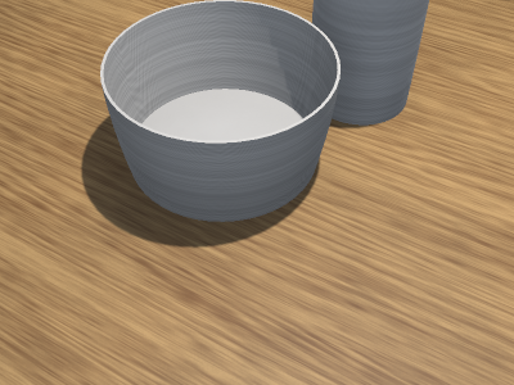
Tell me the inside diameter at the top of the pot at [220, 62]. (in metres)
approximately 0.112m
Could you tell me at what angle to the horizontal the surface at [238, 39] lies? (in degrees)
approximately 84°
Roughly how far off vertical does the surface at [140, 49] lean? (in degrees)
approximately 5°
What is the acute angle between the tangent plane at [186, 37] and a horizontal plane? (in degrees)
approximately 84°
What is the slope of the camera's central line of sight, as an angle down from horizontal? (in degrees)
approximately 47°
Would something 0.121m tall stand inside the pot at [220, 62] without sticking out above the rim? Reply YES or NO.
NO
